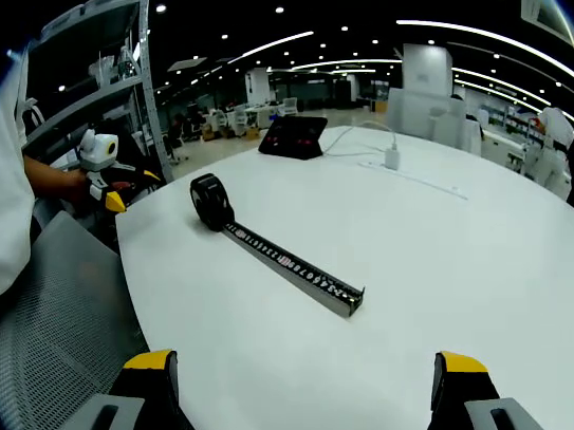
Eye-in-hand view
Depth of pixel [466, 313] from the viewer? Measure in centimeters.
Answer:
The camera is separated from pixel [466, 313] by 16.1 centimeters.
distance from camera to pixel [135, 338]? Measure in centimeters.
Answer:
The camera sees pixel [135, 338] at a depth of 22.1 centimeters.
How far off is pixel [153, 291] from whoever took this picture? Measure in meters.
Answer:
In camera coordinates, pixel [153, 291] has a depth of 0.246 meters.
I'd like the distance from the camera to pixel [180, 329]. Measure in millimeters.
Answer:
The depth of pixel [180, 329] is 196 millimeters.
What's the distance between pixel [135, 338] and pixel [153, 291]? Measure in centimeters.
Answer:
The distance from pixel [135, 338] to pixel [153, 291] is 7.8 centimeters.
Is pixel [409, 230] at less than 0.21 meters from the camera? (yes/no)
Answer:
no
